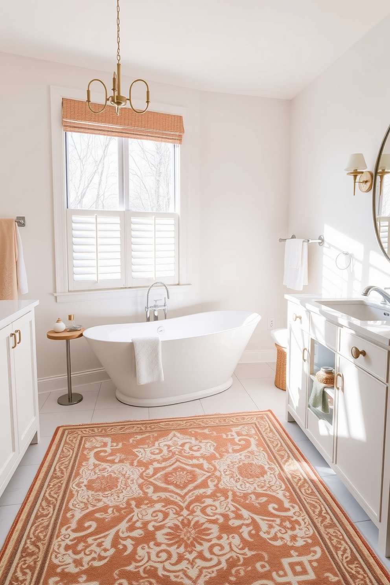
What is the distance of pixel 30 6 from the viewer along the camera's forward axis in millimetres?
2332

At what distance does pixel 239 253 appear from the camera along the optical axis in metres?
3.94

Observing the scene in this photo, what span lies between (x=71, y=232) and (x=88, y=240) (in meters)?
0.15

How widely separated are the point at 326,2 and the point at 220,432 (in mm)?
2776

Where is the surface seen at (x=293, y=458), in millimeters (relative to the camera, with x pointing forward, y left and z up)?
(2264, -590, -989)

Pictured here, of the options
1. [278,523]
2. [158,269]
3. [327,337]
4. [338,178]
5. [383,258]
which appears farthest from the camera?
[158,269]

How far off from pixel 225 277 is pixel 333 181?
4.57 ft

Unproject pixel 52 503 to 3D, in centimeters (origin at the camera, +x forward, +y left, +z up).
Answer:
(188, 71, -105)

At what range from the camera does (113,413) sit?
2877mm

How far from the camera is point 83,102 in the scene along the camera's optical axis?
3.15 m

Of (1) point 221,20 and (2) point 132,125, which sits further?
(2) point 132,125

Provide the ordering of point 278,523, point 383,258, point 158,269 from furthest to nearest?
point 158,269
point 383,258
point 278,523

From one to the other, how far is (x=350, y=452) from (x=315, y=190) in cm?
233

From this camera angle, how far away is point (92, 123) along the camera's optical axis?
10.5ft

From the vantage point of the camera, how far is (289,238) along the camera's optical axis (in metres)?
3.87

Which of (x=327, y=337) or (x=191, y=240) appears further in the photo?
(x=191, y=240)

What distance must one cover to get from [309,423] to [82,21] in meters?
2.99

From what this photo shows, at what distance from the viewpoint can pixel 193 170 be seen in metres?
3.70

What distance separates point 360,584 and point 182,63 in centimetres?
350

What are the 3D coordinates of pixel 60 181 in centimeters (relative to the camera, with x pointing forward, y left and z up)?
(316, 112, 93)

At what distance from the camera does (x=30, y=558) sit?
1559mm

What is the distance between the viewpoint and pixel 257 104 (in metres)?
3.79
